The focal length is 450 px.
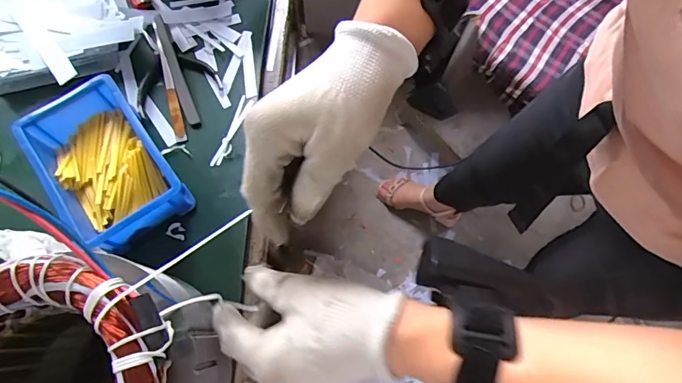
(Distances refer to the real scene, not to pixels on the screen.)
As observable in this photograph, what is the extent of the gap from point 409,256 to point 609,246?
0.729m

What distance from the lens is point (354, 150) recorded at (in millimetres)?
242

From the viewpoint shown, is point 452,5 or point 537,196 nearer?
point 452,5

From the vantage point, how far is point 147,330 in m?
0.228

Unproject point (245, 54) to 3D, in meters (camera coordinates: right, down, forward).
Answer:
(-0.104, -0.148, 0.488)

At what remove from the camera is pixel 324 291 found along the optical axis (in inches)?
10.44

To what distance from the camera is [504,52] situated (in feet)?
2.758

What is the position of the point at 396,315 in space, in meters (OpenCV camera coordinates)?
(0.030, 0.068, 0.245)

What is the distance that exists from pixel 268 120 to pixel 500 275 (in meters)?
0.171

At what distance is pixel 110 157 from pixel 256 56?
185 millimetres

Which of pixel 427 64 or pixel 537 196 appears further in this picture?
pixel 537 196

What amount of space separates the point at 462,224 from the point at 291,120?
42.64 inches

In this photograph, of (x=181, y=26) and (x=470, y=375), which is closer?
(x=470, y=375)

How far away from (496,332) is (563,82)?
0.439m

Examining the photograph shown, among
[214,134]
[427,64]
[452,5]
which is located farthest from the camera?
[214,134]

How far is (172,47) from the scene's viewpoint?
1.592 ft

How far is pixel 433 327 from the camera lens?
0.242m

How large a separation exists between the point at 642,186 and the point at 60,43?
0.563 meters

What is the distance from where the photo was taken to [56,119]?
16.55 inches

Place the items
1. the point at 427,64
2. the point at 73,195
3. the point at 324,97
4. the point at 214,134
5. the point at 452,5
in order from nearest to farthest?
the point at 324,97 → the point at 452,5 → the point at 427,64 → the point at 73,195 → the point at 214,134

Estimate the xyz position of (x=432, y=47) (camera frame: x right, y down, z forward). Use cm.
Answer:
(5.7, -8.9, 27.7)

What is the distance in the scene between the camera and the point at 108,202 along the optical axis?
40.5 centimetres

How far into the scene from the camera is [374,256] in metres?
1.234
